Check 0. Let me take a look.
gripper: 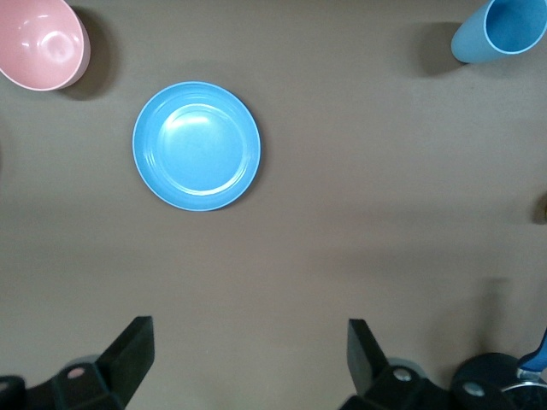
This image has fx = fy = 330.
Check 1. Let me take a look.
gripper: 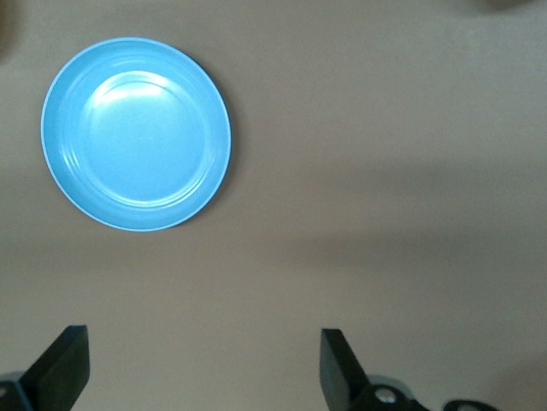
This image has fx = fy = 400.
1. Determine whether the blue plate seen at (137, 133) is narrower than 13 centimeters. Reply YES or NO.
NO
